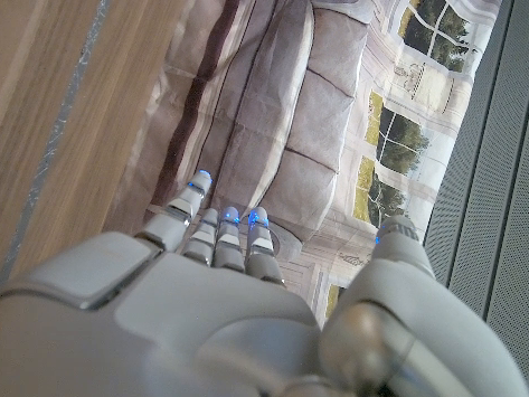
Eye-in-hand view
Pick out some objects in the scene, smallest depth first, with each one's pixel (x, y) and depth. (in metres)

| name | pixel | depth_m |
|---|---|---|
| printed fabric sheet | [337, 119] | 0.607 |
| grey perforated metal panel | [442, 235] | 1.346 |

